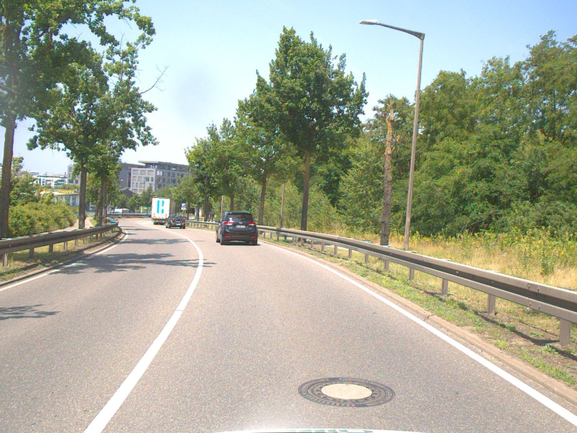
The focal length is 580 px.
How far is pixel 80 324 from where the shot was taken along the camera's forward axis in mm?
8118

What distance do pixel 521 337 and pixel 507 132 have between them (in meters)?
30.2

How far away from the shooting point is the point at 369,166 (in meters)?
49.1

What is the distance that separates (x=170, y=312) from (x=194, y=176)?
5441 cm

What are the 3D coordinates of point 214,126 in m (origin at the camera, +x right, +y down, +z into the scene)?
(-6.71, -7.79, 52.99)

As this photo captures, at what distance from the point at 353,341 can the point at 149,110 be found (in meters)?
25.7

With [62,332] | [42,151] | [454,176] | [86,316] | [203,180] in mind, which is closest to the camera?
[62,332]

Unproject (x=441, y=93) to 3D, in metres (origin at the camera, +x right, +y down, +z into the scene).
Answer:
(10.21, -7.81, 38.54)

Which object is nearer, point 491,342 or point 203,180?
point 491,342

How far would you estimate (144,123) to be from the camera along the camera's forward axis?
1106 inches

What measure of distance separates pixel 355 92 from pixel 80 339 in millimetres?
22804

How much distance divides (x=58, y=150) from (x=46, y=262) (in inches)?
603

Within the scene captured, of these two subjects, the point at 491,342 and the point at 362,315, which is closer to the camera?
the point at 491,342

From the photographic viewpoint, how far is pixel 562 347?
6.58m

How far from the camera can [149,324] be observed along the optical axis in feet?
26.8

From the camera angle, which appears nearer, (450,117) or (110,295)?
(110,295)

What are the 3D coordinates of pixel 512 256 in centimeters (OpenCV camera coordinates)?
(712, 120, 1841)

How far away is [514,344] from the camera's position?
6679 mm

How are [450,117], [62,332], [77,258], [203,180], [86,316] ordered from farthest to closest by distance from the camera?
[203,180], [450,117], [77,258], [86,316], [62,332]

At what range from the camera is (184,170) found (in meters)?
64.3

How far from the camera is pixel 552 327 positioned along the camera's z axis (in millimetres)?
7757

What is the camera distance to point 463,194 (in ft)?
112

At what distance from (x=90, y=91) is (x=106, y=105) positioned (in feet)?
5.84
